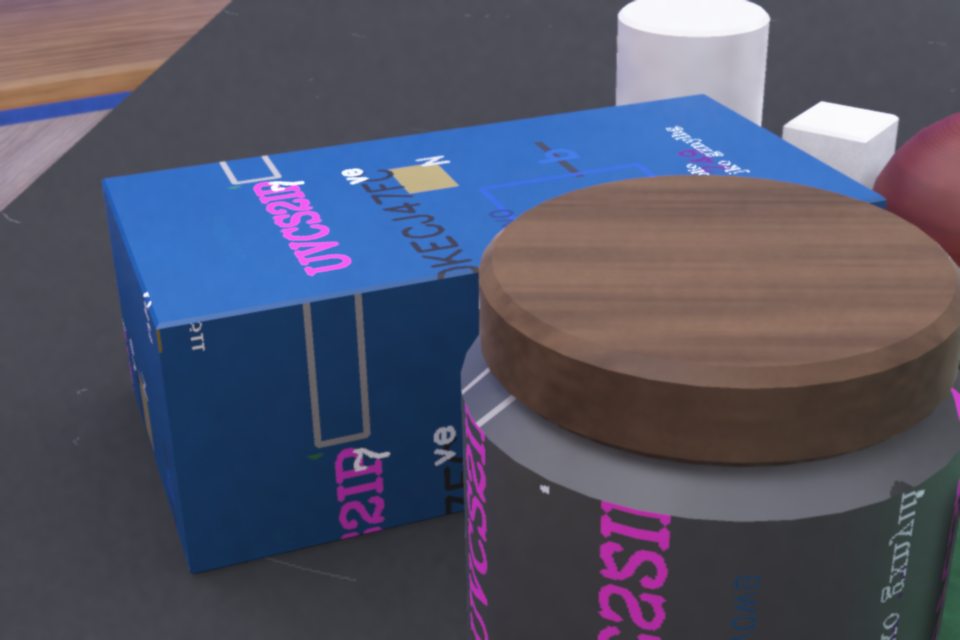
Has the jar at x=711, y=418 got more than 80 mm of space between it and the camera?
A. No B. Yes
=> B. Yes
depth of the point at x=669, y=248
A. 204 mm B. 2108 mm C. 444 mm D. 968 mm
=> A. 204 mm
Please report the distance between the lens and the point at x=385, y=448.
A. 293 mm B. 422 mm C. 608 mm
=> A. 293 mm
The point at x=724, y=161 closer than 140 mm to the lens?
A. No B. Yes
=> A. No
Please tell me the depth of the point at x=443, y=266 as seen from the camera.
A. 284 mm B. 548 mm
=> A. 284 mm
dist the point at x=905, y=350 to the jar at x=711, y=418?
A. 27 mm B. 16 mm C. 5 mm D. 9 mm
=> A. 27 mm
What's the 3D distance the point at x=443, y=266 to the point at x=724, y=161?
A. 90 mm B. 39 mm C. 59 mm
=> A. 90 mm
